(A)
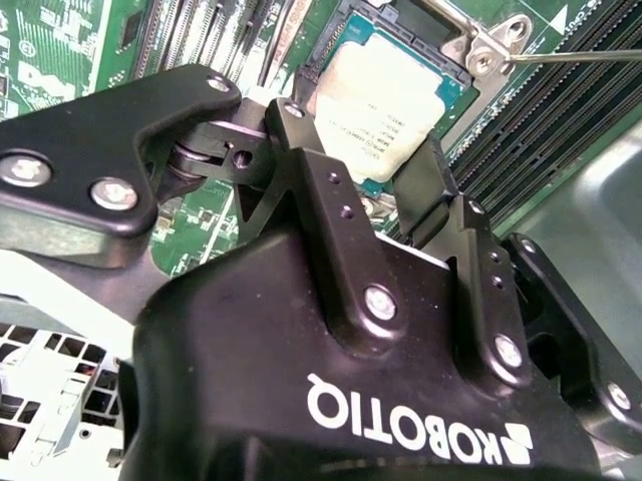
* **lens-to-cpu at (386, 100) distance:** 131 mm.
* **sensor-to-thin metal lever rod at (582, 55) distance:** 106 mm.
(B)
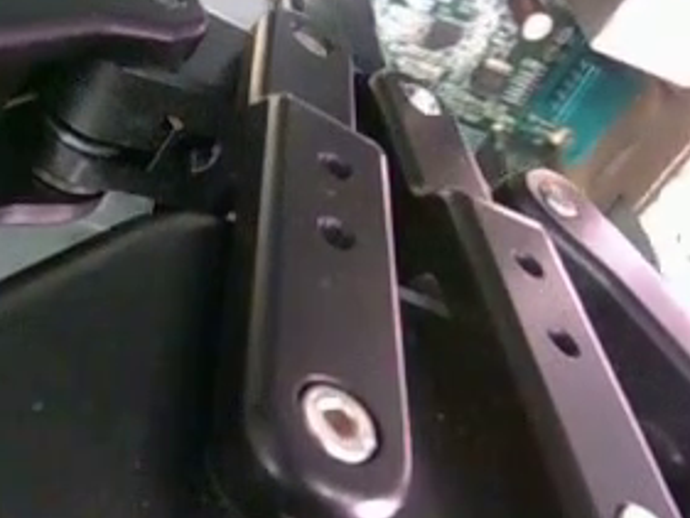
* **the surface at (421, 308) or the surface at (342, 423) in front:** The surface at (342, 423).
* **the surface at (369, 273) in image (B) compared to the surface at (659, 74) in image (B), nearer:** The surface at (369, 273) in image (B).
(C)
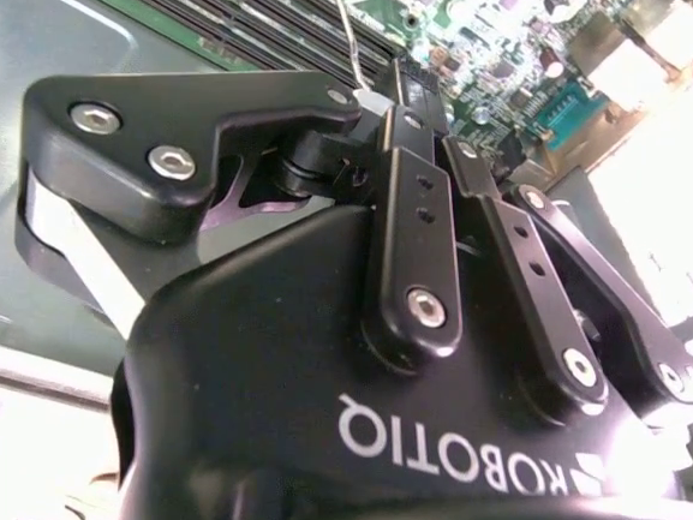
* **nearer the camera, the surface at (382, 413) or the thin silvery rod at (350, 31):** The surface at (382, 413).
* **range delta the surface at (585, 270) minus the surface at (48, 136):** 34 mm.
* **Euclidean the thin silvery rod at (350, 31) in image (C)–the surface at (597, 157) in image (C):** 108 mm.
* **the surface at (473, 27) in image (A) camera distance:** 123 mm.
